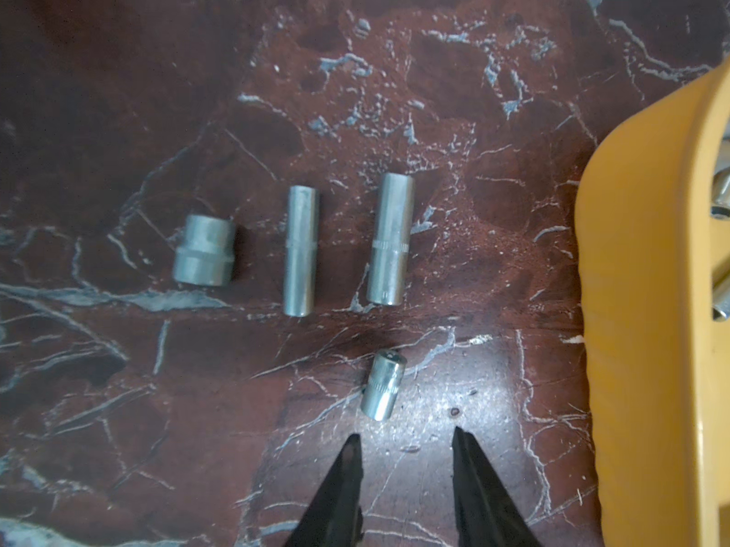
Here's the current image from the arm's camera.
The gripper is lined up with the short socket located at (205,253) once it moves 7 centimeters left and 4 centimeters up.
In the pointing direction, the distance still to close between the jaws and the slim long socket located at (302,226) is 5 centimeters.
To aim the arm at the slim long socket located at (302,226), jog it 4 centimeters left and 5 centimeters up.
The camera sees the short socket located at (205,253) at a depth of 11 centimeters.
